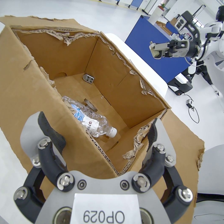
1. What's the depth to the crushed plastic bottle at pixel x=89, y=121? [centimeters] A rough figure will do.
25 cm
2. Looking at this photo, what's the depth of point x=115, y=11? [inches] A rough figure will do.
144 in
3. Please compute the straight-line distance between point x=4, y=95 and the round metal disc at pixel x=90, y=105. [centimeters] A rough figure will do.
20 cm
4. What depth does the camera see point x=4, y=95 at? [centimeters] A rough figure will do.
15 cm
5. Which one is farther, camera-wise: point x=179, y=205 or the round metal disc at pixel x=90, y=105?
the round metal disc at pixel x=90, y=105
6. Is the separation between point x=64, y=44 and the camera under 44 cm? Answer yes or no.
yes
